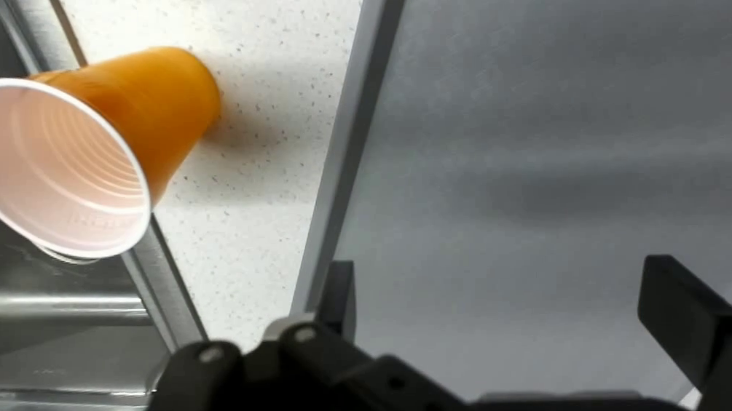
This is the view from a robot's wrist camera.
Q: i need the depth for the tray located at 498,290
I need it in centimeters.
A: The tray located at 498,290 appears at a camera distance of 38.5 centimeters.
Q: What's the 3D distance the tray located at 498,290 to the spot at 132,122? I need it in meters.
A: A straight line from the tray located at 498,290 to the spot at 132,122 would be 0.263 meters long.
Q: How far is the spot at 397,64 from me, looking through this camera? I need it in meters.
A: The spot at 397,64 is at a depth of 0.313 meters.
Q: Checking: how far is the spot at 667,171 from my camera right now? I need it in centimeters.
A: The estimated depth of the spot at 667,171 from the camera is 31.4 centimeters.
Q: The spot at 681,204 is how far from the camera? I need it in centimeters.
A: The spot at 681,204 is at a depth of 32.3 centimeters.
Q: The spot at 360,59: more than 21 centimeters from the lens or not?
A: yes
